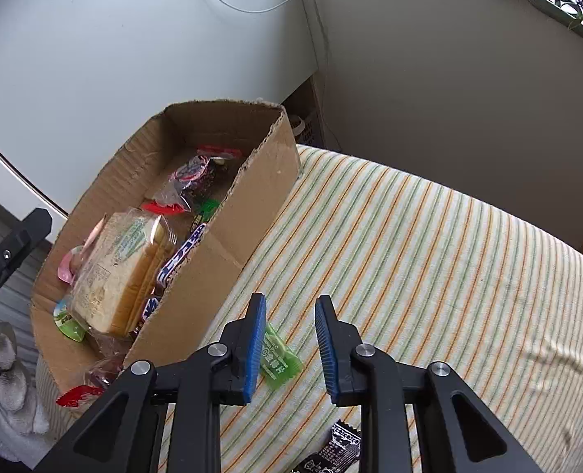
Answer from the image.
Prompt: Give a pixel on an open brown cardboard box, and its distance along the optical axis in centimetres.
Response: <241, 221>, 15.1 centimetres

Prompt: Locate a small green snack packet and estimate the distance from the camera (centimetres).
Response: <280, 358>, 14.0 centimetres

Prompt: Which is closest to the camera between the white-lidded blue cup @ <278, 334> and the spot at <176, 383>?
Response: The camera can't see the white-lidded blue cup from here.

